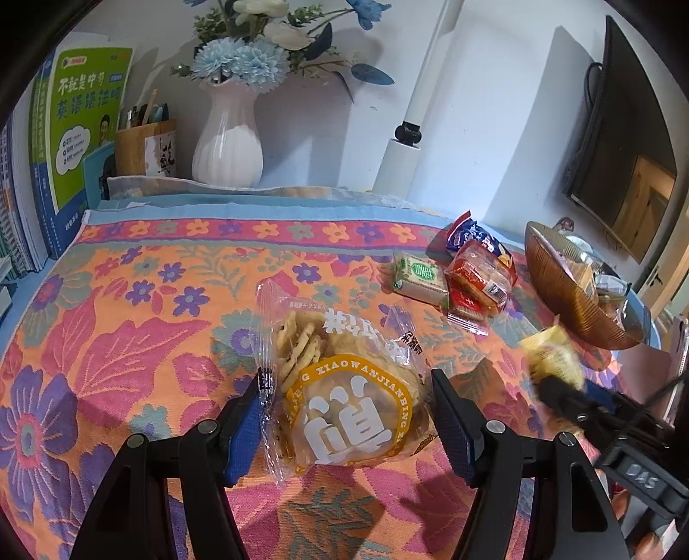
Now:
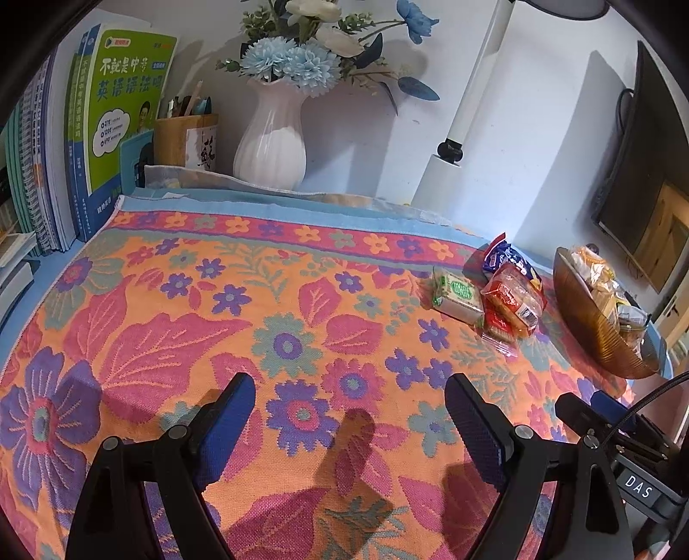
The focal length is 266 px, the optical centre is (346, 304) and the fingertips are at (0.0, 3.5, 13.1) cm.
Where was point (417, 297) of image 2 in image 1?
[377, 282]
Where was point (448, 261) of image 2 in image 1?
[411, 243]
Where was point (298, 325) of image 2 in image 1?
[255, 320]
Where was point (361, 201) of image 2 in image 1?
[320, 192]
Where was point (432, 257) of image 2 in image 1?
[394, 241]
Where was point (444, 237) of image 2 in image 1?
[405, 220]
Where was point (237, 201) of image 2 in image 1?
[196, 204]
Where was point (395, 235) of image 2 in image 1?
[354, 222]
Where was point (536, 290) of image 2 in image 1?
[505, 266]
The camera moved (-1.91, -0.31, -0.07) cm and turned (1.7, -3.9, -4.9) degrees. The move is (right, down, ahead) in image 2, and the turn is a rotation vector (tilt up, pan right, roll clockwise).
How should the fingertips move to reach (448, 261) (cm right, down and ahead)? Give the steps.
In image 1: (411, 243)
Lens distortion: too large to triangulate
Depth by eye ≈ 28.2 cm
Right of the camera ≈ 11.6 cm
Down from the camera ≈ -4.9 cm
From the fingertips = (right, down, depth) - fingertips = (11.6, -4.9, 28.2) - (0.0, 3.5, 13.1) = (11.6, -8.4, 15.1) cm
Would the fingertips close on that exact spot? no
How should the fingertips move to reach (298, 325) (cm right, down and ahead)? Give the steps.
In image 1: (255, 320)
Lens distortion: too large to triangulate
Depth by eye ≈ 18.4 cm
Right of the camera = (x - centre x) * depth / focal length = (298 - 346) * 18.4 / 266 = -3.3 cm
Down from the camera = (y - centre y) * depth / focal length = (325 - 304) * 18.4 / 266 = 1.5 cm
From the fingertips = (right, down, depth) - fingertips = (-3.3, 1.5, 18.4) - (0.0, 3.5, 13.1) = (-3.3, -2.0, 5.3) cm
Would the fingertips close on that exact spot? no
